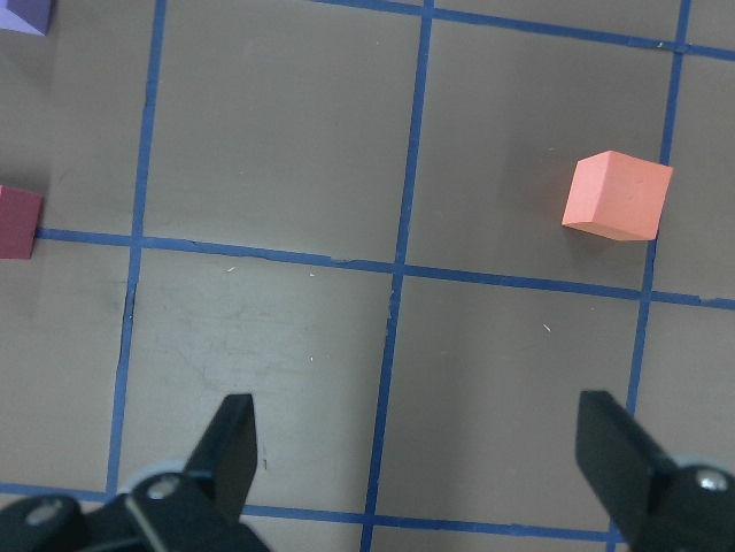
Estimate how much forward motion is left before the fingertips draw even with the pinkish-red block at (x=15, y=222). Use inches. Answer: Approx. 11.5 inches.
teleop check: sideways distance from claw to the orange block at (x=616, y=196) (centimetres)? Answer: Right by 18.0 centimetres.
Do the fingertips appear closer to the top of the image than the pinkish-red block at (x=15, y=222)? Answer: No.
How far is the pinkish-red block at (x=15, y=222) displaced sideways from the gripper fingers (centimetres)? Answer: Left by 32.2 centimetres.
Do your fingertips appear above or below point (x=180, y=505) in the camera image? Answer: Above.
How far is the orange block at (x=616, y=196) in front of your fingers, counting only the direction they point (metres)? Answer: Approx. 0.306 metres.
